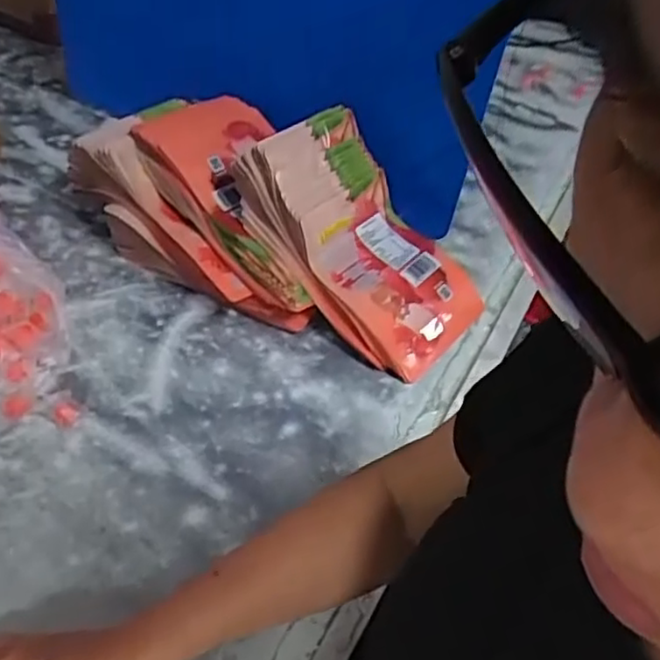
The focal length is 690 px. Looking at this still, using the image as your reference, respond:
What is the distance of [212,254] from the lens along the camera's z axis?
74.2 cm

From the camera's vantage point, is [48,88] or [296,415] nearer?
[296,415]

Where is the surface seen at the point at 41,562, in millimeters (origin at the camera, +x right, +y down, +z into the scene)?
(-233, 188, 556)

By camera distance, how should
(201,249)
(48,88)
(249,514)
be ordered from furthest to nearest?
(48,88)
(201,249)
(249,514)

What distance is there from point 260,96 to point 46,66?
0.497 m

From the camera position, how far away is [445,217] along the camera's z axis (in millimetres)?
852

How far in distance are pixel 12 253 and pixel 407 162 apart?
0.430 m

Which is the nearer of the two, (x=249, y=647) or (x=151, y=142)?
(x=249, y=647)

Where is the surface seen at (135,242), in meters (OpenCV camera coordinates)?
(-0.222, -0.100, 0.785)

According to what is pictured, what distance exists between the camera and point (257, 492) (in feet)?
2.038

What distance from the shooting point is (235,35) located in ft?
2.130

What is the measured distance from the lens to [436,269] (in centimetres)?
78.1

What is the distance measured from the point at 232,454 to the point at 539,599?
1.097ft

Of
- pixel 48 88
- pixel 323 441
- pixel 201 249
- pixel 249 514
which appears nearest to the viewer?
pixel 249 514

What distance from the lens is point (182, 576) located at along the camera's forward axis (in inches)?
22.07

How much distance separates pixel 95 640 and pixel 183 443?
0.657 ft

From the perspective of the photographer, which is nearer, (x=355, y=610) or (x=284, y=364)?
(x=355, y=610)

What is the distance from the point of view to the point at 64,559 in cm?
55.9

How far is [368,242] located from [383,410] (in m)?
0.196

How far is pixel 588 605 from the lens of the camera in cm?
38.3

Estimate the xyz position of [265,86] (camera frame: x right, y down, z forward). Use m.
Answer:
(-0.073, -0.277, 0.784)

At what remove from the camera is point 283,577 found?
50.0cm

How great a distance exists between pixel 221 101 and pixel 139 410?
398 millimetres
